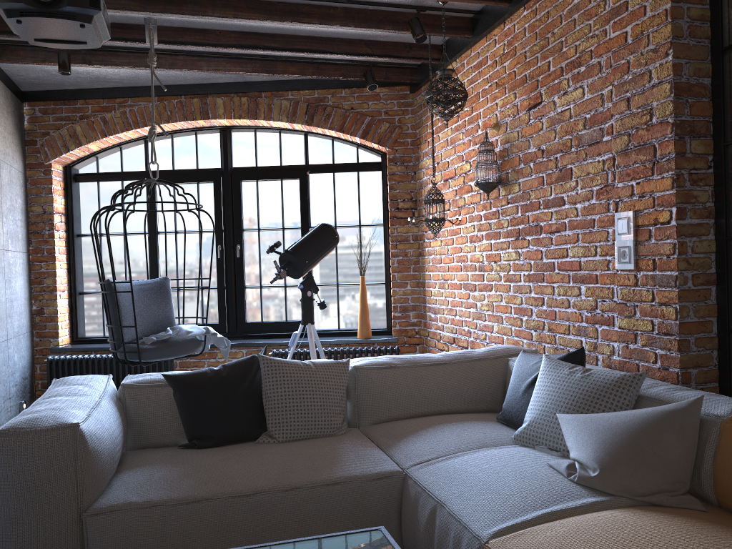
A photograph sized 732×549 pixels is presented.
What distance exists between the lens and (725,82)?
252cm

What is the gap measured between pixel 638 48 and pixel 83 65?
143 inches

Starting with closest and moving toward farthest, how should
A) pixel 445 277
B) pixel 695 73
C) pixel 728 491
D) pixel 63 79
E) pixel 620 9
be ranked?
pixel 728 491, pixel 695 73, pixel 620 9, pixel 445 277, pixel 63 79

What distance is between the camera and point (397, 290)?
5.39m

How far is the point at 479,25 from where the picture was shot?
159 inches

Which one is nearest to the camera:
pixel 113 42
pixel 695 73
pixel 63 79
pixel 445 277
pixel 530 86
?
pixel 695 73

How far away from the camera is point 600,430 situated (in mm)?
2072

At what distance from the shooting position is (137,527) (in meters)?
2.09

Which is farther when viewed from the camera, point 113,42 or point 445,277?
point 445,277

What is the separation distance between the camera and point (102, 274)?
383 cm

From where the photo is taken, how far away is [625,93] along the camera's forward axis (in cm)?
280

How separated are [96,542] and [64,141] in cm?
427

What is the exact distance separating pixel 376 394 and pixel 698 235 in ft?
5.14

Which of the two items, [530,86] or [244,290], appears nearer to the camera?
[530,86]

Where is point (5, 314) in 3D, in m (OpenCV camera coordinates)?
(-2.67, 0.26, 4.69)

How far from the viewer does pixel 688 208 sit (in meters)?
2.55

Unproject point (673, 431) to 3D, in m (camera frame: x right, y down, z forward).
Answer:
(0.95, 0.47, 1.96)

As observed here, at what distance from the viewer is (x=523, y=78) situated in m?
3.62

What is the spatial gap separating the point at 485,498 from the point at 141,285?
2956mm

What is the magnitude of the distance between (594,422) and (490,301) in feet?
6.67

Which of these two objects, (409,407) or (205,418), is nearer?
(205,418)

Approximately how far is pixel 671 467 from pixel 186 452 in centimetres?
179

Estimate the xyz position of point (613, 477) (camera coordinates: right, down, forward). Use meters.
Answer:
(0.75, 0.60, 1.91)
